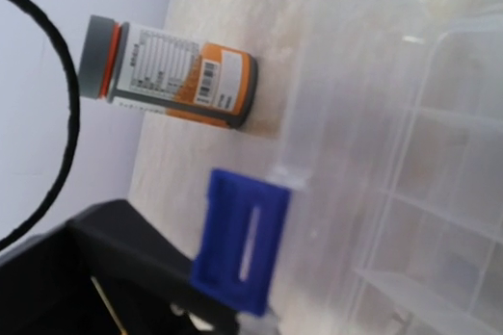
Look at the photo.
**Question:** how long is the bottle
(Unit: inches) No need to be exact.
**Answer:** 4

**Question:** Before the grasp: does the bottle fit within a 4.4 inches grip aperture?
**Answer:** yes

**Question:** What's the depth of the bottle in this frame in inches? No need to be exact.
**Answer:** 11

